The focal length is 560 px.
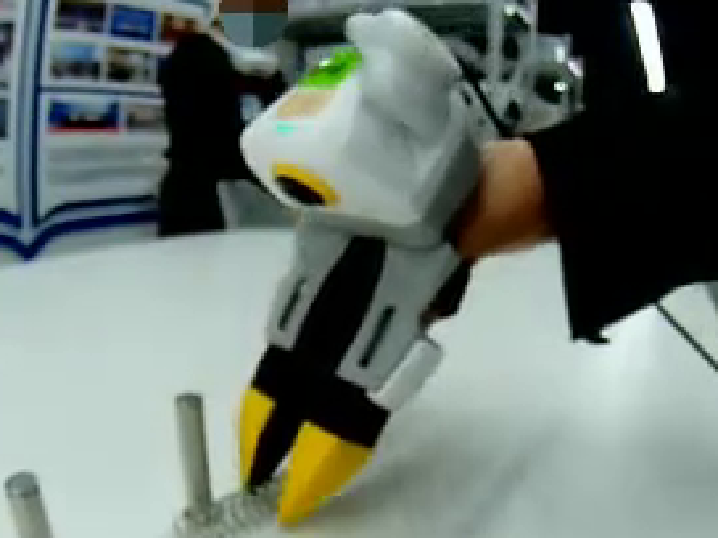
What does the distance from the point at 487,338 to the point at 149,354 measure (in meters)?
0.311

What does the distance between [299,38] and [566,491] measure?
3121mm

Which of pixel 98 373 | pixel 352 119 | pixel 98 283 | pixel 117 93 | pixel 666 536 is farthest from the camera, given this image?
pixel 117 93

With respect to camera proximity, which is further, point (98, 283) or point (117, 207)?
point (117, 207)

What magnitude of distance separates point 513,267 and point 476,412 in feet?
2.292

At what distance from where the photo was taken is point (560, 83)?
10.656 feet

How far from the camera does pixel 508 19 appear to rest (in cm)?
234.9

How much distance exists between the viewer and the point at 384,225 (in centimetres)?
20.8

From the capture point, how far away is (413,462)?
279mm

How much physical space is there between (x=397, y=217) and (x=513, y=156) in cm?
7.3

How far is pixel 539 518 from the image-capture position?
228mm

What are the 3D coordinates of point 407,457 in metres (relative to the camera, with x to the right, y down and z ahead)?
(0.026, 0.099, 0.284)

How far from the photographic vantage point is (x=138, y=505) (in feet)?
0.736

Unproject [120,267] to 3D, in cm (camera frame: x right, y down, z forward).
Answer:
(-39.8, -1.5, 88.2)

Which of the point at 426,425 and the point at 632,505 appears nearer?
the point at 632,505

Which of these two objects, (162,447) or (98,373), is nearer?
(162,447)

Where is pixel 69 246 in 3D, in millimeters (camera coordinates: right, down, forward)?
(-1217, -143, 2159)

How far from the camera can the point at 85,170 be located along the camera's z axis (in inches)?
85.82

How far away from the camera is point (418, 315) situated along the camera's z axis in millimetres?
209

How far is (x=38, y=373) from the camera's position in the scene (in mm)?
386

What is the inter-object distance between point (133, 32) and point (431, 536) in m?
2.596

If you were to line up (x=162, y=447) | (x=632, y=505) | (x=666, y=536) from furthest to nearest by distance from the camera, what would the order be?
(x=162, y=447) > (x=632, y=505) > (x=666, y=536)

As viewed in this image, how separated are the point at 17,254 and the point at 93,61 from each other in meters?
0.871
